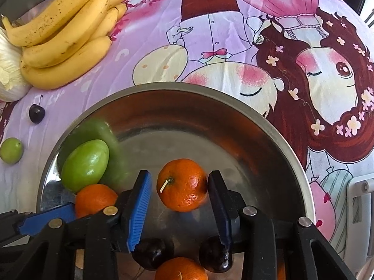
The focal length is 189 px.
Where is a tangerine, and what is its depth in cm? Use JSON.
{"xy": [182, 184], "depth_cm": 11.3}
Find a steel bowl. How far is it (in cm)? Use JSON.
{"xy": [279, 138], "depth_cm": 10.9}
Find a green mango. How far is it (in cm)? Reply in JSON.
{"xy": [85, 165], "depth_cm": 14.5}
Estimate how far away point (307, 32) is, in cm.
16.4
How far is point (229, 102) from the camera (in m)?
0.129
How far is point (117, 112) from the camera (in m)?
0.164
